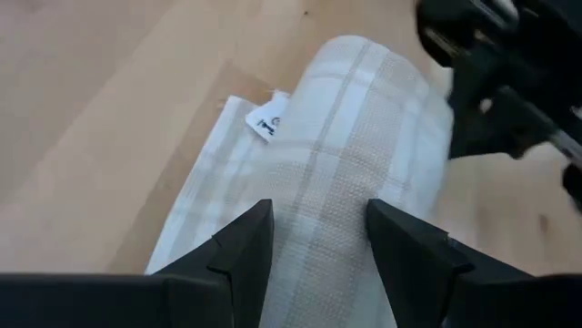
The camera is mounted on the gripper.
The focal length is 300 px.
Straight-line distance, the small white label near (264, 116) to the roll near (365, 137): 7 centimetres.
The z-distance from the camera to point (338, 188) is 12 centimetres.
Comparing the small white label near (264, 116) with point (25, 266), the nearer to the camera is point (25, 266).
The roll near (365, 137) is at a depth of 13 centimetres.
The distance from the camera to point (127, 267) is 12 centimetres.
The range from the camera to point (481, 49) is 19 centimetres.
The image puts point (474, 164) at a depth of 27 centimetres.
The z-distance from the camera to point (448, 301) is 6 centimetres.
